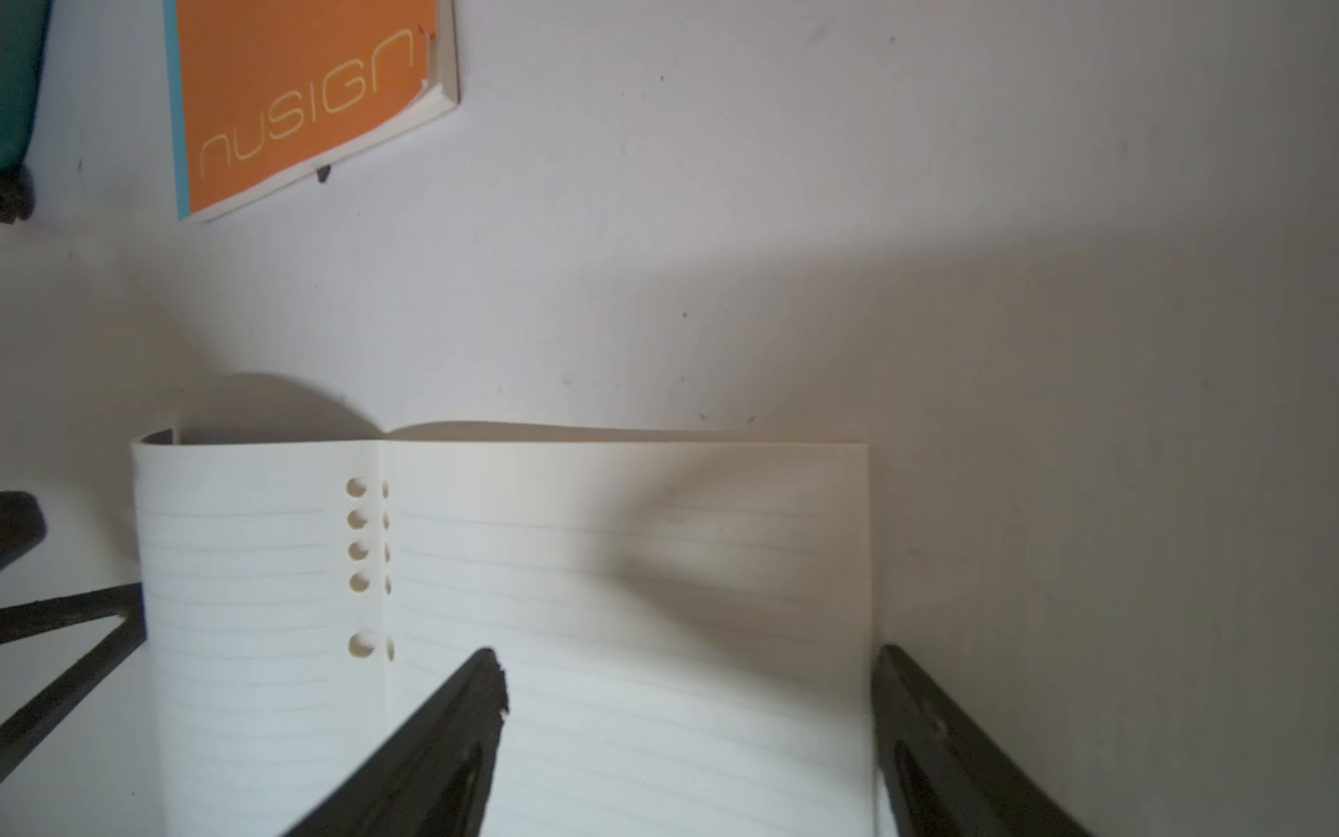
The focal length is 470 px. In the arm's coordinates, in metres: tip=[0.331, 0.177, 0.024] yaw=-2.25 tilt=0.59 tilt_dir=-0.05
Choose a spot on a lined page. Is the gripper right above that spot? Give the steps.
Lined page: pixel (657, 577)
Where the gripper would land: (703, 641)
Gap right in the picture ≈ -0.011 m
Gap up in the picture ≈ 0.013 m
Picture right, in the arm's axes = (cos(yaw), sin(yaw)) = (cos(-2.25), sin(-2.25)) = (-0.628, -0.778)
Picture up, in the arm's axes = (-sin(yaw), cos(yaw)) = (0.778, -0.628)
Move = gap right × picture right + gap up × picture up = -0.011 × (-0.628, -0.778) + 0.013 × (0.778, -0.628) = (0.017, 0.000) m
Target = tip + move = (0.331, 0.177) + (0.017, 0.000) = (0.348, 0.177) m
Length of the move = √(0.017² + 0.000²) = 0.017 m
Lined up (within 0.02 m)? 0.017 < 0.02, so yes
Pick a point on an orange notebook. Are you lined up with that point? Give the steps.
Orange notebook: pixel (295, 79)
Where the gripper would land: (703, 641)
Gap right in the picture ≈ -0.142 m
Gap up in the picture ≈ 0.155 m
Picture right, in the arm's axes = (cos(yaw), sin(yaw)) = (cos(-2.25), sin(-2.25)) = (-0.628, -0.778)
Picture up, in the arm's axes = (-sin(yaw), cos(yaw)) = (0.778, -0.628)
Move = gap right × picture right + gap up × picture up = -0.142 × (-0.628, -0.778) + 0.155 × (0.778, -0.628) = (0.210, 0.013) m
Target = tip + move = (0.331, 0.177) + (0.210, 0.013) = (0.541, 0.190) m
Length of the move = √(0.210² + 0.013²) = 0.210 m
Lined up (within 0.02 m)? 0.210 ≥ 0.02, so no
